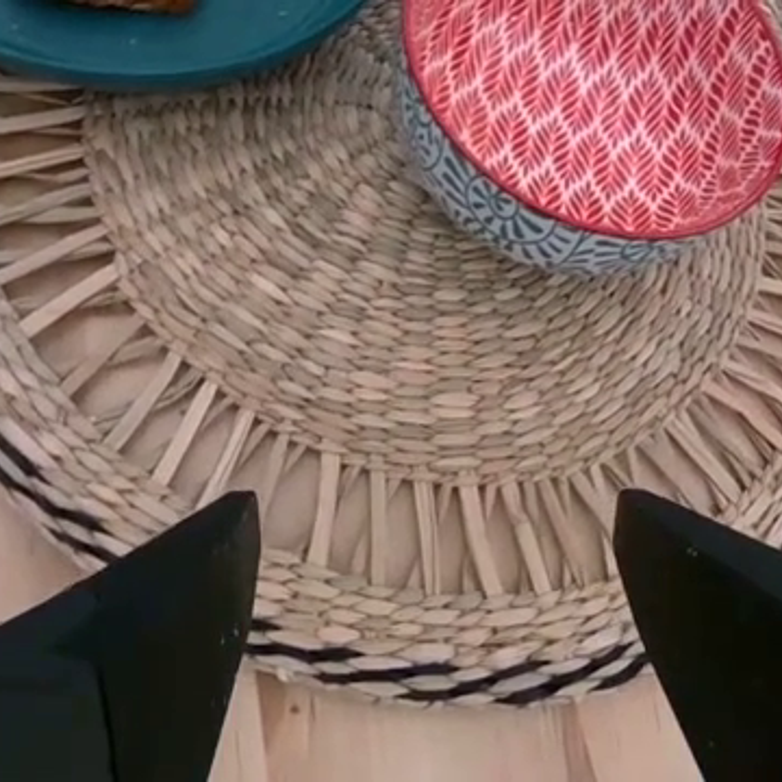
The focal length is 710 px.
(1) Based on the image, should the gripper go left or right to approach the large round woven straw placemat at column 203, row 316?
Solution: left
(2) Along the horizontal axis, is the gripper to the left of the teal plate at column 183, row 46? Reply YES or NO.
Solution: NO
